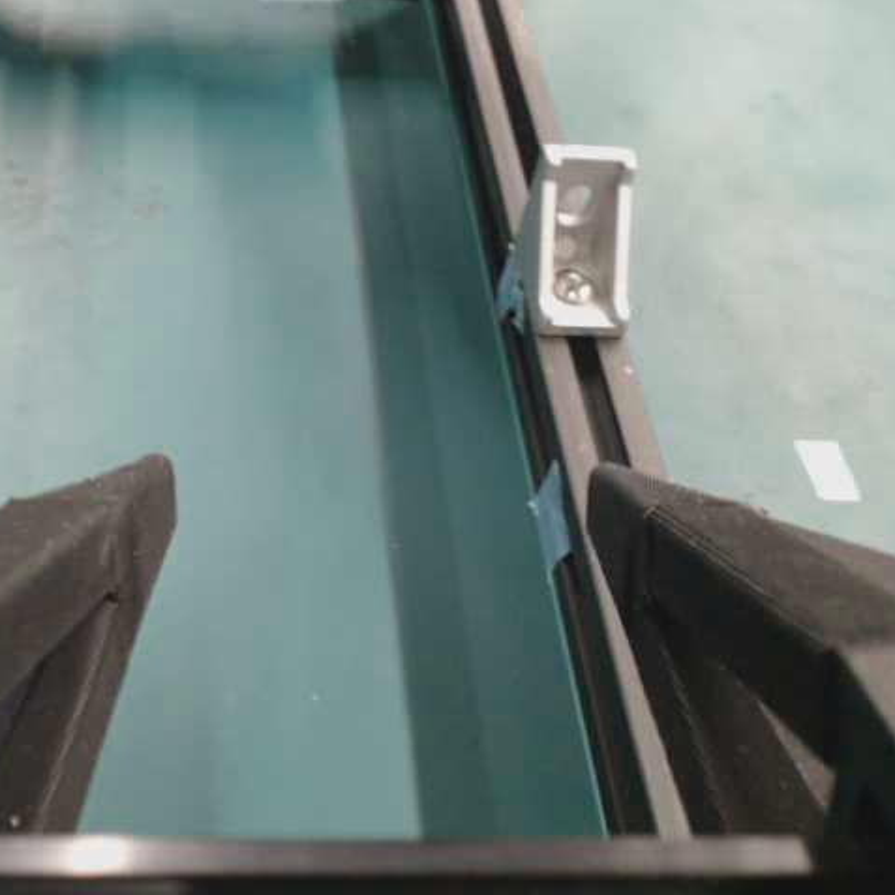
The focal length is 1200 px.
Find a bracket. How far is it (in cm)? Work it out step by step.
Pixel: (584, 244)
Edge pixels: (566, 335), (574, 146)
Span in the image = √((574 - 566)² + (335 - 146)²) = 189 px
Real span ≈ 3.8 cm
Depth = focal length · real span / span in the image = 1200 · 3.8 / 189 = 24.1 cm
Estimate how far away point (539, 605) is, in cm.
24.4
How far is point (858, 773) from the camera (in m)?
0.094
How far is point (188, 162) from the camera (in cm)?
32.7
